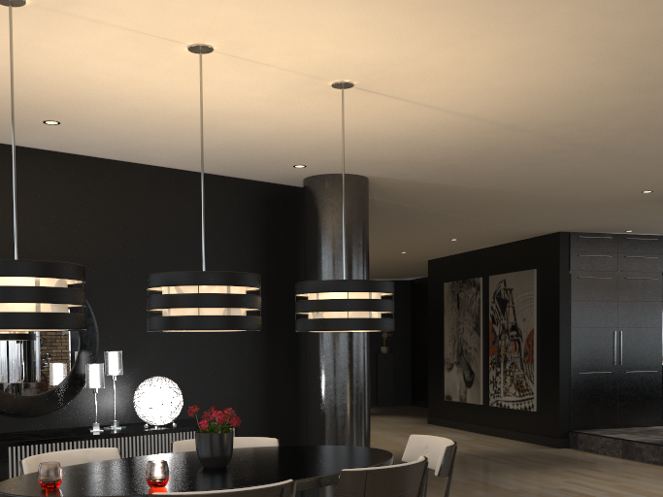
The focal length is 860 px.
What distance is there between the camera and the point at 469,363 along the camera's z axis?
1288 centimetres

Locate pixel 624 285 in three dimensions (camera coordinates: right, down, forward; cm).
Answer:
(378, 49, 1119)

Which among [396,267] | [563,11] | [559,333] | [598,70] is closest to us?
[563,11]

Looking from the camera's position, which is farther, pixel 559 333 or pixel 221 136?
pixel 559 333

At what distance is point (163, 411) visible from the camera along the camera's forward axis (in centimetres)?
591

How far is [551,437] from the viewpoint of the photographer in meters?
10.8

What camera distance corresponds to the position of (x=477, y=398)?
12.6 metres

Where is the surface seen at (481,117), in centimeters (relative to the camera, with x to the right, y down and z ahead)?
(93, -79, 550)

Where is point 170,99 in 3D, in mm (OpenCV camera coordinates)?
(-910, -827, 4992)

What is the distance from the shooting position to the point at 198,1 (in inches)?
143

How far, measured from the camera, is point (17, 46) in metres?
4.10

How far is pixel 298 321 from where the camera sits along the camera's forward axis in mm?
4523

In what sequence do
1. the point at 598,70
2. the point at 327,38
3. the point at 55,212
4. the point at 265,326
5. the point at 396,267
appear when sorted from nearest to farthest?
the point at 327,38 → the point at 598,70 → the point at 55,212 → the point at 265,326 → the point at 396,267

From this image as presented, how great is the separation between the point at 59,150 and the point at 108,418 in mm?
1956

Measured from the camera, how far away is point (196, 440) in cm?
395

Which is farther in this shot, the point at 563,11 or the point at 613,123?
the point at 613,123

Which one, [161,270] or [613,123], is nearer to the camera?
[613,123]

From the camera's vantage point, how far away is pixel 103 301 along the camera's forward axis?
6306 mm

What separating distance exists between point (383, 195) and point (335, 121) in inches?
108

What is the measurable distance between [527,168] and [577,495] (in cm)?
285

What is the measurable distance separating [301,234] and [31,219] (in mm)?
2449

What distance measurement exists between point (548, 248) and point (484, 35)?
7.44 metres

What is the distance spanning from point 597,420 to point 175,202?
6.66 m
